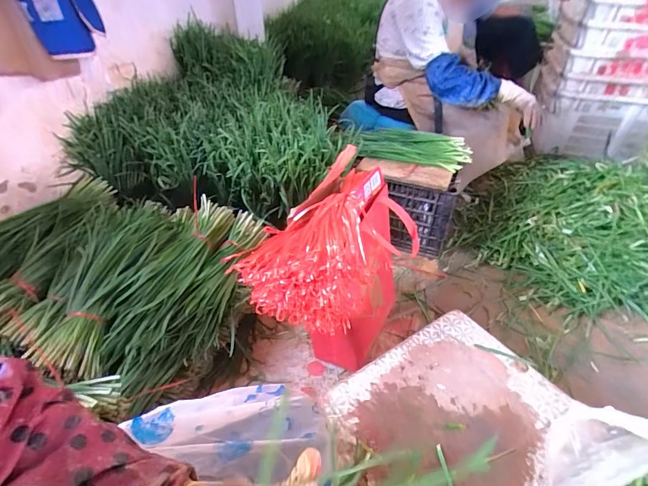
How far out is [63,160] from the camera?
1.106 meters

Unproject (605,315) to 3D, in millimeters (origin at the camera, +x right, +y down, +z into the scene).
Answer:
(785, 201, 1031)

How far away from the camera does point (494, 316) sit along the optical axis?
106.1 centimetres

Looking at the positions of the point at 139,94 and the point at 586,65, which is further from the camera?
the point at 586,65

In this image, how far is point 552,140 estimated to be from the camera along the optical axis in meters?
1.614

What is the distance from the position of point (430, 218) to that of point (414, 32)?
0.608 m

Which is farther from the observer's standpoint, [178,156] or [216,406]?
[178,156]

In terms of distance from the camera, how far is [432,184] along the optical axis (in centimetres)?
110.4

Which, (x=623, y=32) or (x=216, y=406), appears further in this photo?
(x=623, y=32)

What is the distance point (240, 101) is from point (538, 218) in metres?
1.049

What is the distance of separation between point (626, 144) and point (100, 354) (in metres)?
1.886

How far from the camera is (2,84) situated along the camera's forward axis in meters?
0.940

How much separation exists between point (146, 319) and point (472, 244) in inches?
40.25

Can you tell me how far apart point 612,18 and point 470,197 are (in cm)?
75.9

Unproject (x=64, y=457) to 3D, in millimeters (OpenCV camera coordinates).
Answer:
(-184, 153, 267)

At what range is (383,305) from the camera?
97.5cm

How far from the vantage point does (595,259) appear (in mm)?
1098

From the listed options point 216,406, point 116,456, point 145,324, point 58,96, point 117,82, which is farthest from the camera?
point 117,82

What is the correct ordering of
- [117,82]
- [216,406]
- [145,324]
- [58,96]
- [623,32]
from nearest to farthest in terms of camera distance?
[216,406] < [145,324] < [58,96] < [117,82] < [623,32]

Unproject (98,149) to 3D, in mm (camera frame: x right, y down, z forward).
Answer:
(-668, -277, 1115)

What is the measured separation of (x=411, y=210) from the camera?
46.55 inches

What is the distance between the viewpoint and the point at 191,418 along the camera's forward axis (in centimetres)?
43.1

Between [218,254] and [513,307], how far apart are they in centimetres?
84.4
